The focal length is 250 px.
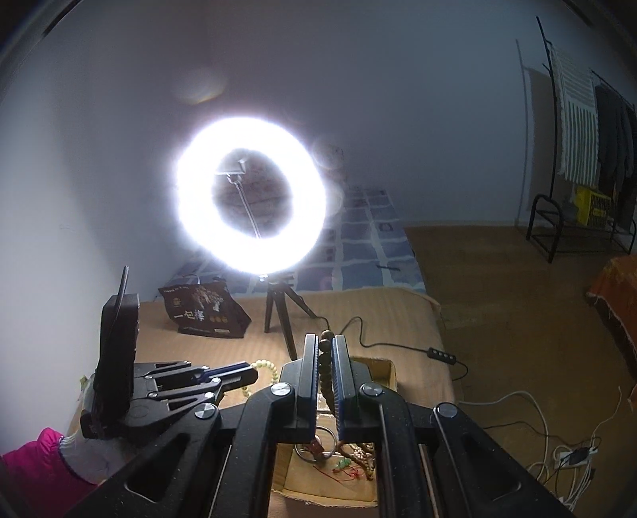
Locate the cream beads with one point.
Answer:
(266, 365)

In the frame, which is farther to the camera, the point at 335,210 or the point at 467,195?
the point at 467,195

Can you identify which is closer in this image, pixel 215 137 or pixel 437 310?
pixel 215 137

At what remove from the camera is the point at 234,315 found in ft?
1.835

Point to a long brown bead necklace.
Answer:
(325, 365)

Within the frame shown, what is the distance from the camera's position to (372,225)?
1.047 meters

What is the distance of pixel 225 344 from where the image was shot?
569 mm

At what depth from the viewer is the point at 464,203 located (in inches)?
59.80

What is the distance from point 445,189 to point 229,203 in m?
1.596

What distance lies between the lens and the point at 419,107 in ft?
3.935

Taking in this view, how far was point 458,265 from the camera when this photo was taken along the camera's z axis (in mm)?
1224

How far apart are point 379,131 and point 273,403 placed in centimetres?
165.0

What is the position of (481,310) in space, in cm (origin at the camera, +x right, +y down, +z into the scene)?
(73.2, 15.3, 93.3)

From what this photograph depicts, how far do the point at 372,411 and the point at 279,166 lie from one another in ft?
1.065

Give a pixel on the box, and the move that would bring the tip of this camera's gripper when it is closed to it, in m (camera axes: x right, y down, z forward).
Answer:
(388,373), offset (0.125, 0.142, 0.286)

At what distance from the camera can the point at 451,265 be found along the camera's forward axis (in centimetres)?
123.6

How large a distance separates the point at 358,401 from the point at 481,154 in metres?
1.868

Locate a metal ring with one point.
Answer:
(315,450)

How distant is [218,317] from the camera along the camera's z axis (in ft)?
1.866

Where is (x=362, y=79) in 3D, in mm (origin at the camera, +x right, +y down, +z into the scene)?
(264, -1232, 1147)

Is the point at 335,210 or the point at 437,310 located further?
the point at 335,210
